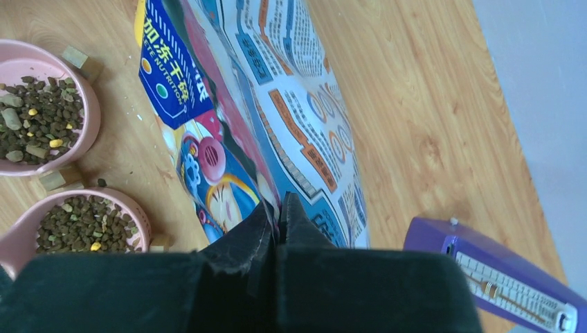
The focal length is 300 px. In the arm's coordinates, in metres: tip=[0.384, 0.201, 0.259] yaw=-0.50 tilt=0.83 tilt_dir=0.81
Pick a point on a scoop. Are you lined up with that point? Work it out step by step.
Scoop: pixel (19, 239)
Going straight down, the gripper lands at: (237, 164)
Gap right in the image ~ -0.222 m
Gap up in the image ~ -0.067 m
Image right, in the arm's axes = (cos(yaw), sin(yaw)) = (cos(-0.50), sin(-0.50)) = (0.878, -0.479)
Image up, in the arm's axes = (-sin(yaw), cos(yaw)) = (0.479, 0.878)
Move = gap right * image right + gap up * image up = -0.222 * (0.878, -0.479) + (-0.067) * (0.479, 0.878) = (-0.227, 0.048) m
Goal = tip + move = (0.384, 0.201) + (-0.227, 0.048) = (0.157, 0.249) m
Distance to move = sqrt((-0.227)**2 + 0.048**2) = 0.232 m
Lined up (within 0.02 m)? 0.232 >= 0.02, so no
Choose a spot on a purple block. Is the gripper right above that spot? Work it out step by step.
Purple block: pixel (518, 293)
Going straight down, the gripper lands at: (237, 164)
Gap right in the image ~ 0.275 m
Gap up in the image ~ -0.131 m
Image right, in the arm's axes = (cos(yaw), sin(yaw)) = (cos(-0.50), sin(-0.50)) = (0.878, -0.479)
Image up, in the arm's axes = (-sin(yaw), cos(yaw)) = (0.479, 0.878)
Move = gap right * image right + gap up * image up = 0.275 * (0.878, -0.479) + (-0.131) * (0.479, 0.878) = (0.179, -0.247) m
Goal = tip + move = (0.384, 0.201) + (0.179, -0.247) = (0.563, -0.046) m
Distance to move = sqrt(0.179**2 + (-0.247)**2) = 0.305 m
Lined up (within 0.02 m)? 0.305 >= 0.02, so no
